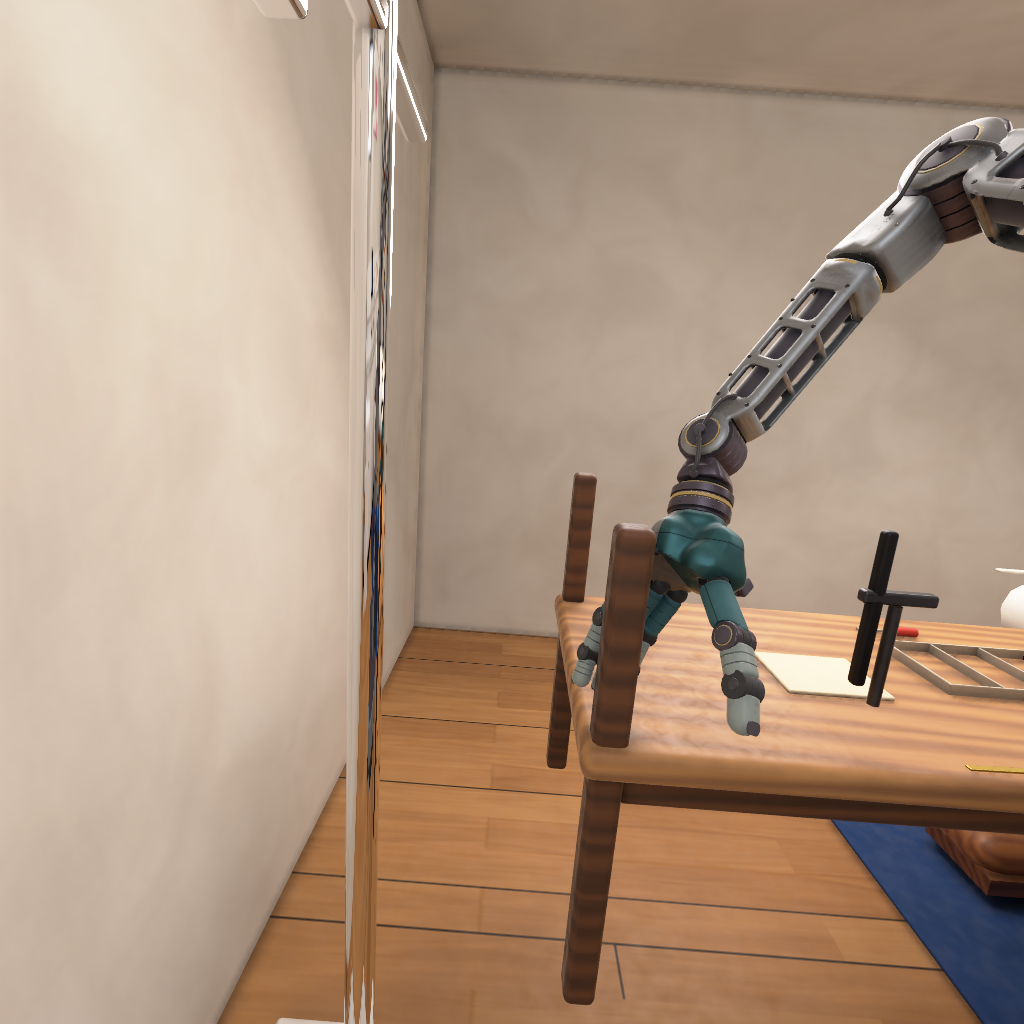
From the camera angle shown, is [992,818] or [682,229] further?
[682,229]

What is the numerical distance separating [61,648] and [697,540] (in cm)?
77.6

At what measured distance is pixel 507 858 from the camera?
1.466m

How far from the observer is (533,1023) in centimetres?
107.8

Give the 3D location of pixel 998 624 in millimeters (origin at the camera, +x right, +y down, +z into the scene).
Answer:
(2688, 621, 2840)

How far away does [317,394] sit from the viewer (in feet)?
4.280

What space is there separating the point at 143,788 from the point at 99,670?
231mm

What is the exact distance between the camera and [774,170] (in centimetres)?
241.1

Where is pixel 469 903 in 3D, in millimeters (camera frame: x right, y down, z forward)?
(-110, 1010, 1326)

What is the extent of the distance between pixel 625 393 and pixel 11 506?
244.3 cm

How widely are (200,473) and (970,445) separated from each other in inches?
134.01

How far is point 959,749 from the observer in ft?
2.435

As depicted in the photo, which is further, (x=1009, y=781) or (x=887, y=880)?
(x=887, y=880)

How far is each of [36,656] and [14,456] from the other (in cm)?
22.4

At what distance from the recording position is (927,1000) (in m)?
1.179

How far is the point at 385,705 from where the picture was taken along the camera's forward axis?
2.147 metres

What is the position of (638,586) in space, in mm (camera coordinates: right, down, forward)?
(158, 93, 643)

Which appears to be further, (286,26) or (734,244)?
(734,244)

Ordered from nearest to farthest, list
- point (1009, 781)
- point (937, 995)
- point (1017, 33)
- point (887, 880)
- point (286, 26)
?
point (1009, 781) → point (286, 26) → point (937, 995) → point (887, 880) → point (1017, 33)

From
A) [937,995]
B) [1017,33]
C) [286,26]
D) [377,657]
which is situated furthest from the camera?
[1017,33]

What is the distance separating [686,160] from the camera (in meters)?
2.410

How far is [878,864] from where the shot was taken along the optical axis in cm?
152.2

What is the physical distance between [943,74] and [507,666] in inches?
126.12
